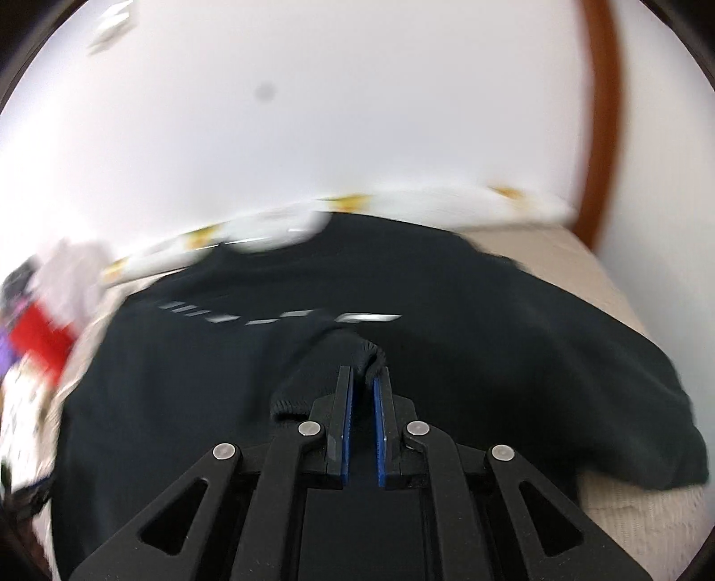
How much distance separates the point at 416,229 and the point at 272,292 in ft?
0.621

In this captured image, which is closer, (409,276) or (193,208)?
(409,276)

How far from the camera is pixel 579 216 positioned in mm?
381

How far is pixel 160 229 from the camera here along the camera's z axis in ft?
1.338

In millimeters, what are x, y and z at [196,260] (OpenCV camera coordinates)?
(-267, -68, 390)

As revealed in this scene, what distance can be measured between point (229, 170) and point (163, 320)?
9.55 inches

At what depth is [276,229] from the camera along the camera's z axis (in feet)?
1.242

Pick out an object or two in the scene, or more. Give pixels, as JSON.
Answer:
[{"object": "ribbed sleeve cuff", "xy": [357, 357]}]

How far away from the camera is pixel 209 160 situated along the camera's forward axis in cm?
33.9

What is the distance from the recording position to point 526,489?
51 millimetres

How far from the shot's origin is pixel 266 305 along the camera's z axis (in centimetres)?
28.1

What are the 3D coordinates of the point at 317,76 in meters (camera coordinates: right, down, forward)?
(-0.057, -0.300, 0.272)

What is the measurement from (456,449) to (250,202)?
1.424 ft

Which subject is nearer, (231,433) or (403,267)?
(231,433)

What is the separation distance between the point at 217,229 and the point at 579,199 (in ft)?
2.104

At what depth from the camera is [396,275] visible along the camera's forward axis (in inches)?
11.34

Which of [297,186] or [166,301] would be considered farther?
[297,186]

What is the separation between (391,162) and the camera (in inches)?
14.42
